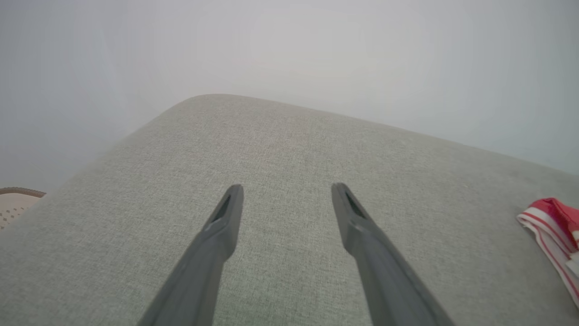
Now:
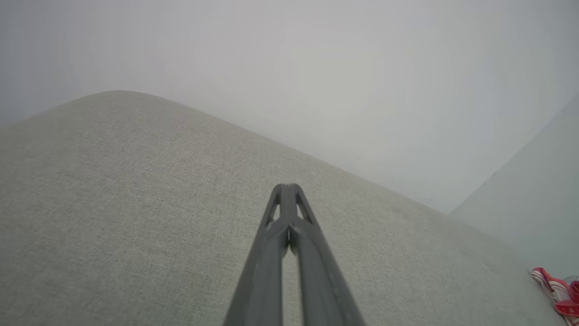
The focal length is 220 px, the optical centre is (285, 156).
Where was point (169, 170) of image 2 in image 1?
[261, 157]
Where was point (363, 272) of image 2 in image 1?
[493, 246]
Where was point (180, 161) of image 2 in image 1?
[268, 147]
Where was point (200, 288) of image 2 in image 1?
[319, 265]
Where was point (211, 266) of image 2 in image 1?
[324, 244]
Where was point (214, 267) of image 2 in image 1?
[327, 245]
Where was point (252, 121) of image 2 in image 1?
[320, 102]
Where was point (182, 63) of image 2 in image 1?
[246, 58]
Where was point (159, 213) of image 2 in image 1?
[264, 196]
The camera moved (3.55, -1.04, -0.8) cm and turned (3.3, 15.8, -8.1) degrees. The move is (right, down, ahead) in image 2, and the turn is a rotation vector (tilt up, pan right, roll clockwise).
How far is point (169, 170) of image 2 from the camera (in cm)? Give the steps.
Same point in image 1: (261, 157)
Lens distortion: small
With the camera's turn undone = (261, 157) rotated by (-3.3, -15.8, 8.1) degrees = (195, 162)
Disparity in x = 195 - 169 = 26 px
Pixels from centre = 195 - 285 = -90 px
Depth = (focal length * move right - pixels from centre * move ahead) / disparity = (220 * 3.55 - (-90) * (-0.8)) / 26 = (781 - 72) / 26 = 709 / 26 = 27.3 cm
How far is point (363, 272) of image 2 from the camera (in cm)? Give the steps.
Same point in image 1: (493, 246)
Lens distortion: too large to triangulate
Depth by eye: about 24.9 cm
